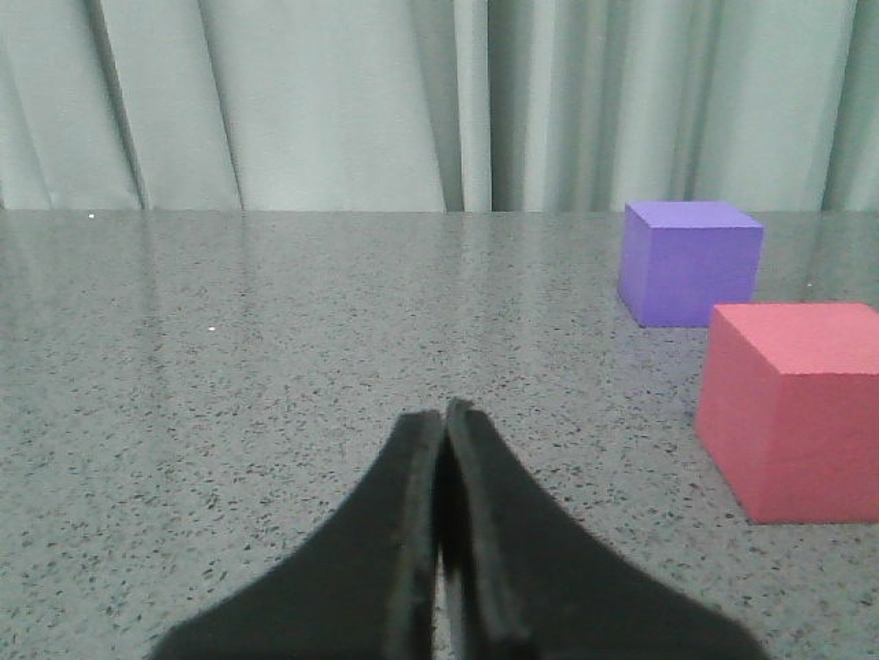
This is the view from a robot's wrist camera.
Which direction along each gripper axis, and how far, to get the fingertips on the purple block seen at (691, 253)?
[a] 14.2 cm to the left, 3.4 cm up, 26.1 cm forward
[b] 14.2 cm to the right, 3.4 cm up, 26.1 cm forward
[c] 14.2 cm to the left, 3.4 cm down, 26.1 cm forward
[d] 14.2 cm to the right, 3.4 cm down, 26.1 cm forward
d
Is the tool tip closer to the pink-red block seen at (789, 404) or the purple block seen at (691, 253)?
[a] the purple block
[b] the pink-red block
b
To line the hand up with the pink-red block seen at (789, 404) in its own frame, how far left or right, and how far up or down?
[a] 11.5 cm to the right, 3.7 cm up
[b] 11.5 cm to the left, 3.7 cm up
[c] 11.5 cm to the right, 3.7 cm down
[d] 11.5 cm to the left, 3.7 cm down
c
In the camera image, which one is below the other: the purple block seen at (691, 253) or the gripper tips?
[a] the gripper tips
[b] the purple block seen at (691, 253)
a
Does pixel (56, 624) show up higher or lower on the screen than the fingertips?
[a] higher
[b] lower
b
